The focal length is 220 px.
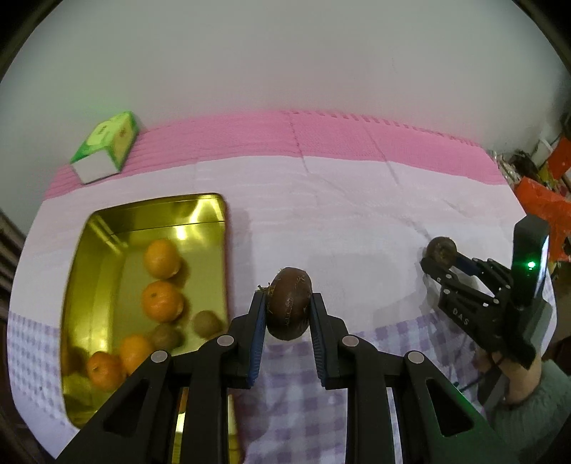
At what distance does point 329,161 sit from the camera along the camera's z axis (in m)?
0.306

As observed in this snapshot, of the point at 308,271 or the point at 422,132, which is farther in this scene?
the point at 422,132

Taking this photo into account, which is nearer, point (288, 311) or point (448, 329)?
point (288, 311)

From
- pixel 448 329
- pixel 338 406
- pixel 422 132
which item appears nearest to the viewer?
pixel 338 406

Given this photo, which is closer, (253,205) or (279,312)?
(279,312)

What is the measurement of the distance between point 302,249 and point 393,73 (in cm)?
40.2

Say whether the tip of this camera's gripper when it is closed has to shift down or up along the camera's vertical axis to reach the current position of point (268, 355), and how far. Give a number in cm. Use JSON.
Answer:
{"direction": "down", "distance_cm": 6.3}

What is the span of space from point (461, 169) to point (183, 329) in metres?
0.575

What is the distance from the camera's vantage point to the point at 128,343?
133mm

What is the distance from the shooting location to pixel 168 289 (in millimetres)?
167

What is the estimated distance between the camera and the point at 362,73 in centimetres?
30.9

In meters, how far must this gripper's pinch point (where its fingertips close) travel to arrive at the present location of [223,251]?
0.067

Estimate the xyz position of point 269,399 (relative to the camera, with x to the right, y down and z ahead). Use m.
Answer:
(-0.014, 0.133, 0.150)

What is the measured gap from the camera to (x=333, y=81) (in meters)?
0.325

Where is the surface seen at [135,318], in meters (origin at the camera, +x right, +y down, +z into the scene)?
(-0.150, 0.077, 0.171)

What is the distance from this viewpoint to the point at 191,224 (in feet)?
0.761

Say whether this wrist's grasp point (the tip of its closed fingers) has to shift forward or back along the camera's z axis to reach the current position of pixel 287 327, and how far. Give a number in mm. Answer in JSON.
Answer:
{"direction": "back", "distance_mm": 22}

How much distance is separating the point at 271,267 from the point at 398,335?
146 millimetres

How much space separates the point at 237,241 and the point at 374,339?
6.72 inches

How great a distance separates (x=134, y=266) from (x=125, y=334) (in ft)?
0.250

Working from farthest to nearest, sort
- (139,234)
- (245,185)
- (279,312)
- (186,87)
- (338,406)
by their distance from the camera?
(186,87) → (245,185) → (139,234) → (338,406) → (279,312)

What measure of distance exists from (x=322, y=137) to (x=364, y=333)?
0.998 feet

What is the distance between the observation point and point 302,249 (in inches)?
8.96

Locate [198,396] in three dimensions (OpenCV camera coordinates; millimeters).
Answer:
(-25, 44, 47)

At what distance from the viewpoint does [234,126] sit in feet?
1.116

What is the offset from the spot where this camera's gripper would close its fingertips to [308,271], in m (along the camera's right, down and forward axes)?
(0.022, -0.005, 0.085)

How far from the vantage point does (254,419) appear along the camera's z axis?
13.9 cm
